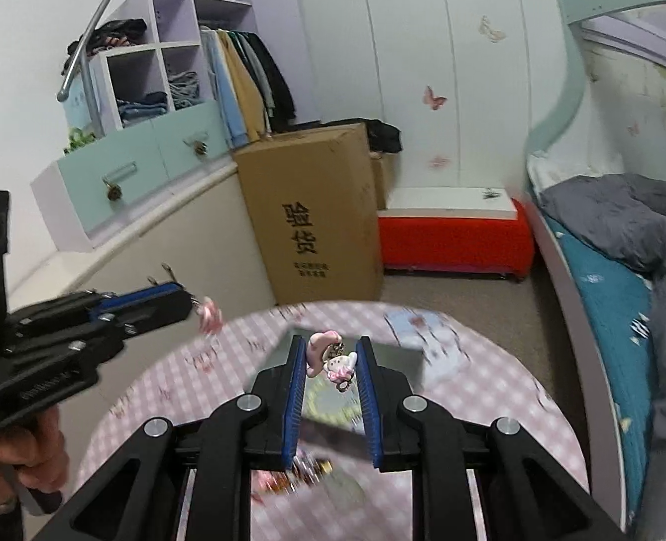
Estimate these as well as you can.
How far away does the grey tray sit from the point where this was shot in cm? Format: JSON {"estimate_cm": 26.7}
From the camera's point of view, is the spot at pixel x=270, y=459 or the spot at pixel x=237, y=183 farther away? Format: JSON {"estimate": "spot at pixel x=237, y=183"}
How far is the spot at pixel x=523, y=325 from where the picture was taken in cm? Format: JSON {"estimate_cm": 115.7}
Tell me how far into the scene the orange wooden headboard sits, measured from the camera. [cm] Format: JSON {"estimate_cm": null}
